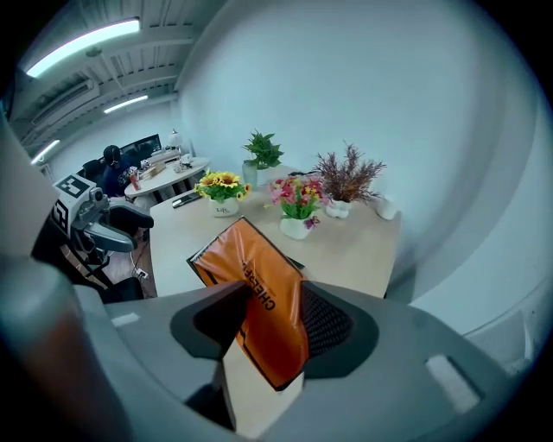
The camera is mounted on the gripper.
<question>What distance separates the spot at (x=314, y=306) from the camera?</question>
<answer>Approximately 7.5 cm.</answer>
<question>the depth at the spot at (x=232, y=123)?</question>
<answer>The depth is 129.4 cm.</answer>
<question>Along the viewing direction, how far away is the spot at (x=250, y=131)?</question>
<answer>It's about 115.0 cm away.</answer>
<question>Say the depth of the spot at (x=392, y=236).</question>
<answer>It's roughly 41.4 cm from the lens.</answer>
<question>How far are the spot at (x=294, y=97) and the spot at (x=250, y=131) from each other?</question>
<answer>Looks like 59.4 cm.</answer>
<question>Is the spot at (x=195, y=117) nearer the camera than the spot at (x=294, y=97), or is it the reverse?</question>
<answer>It looks like the spot at (x=294, y=97) is nearer.</answer>
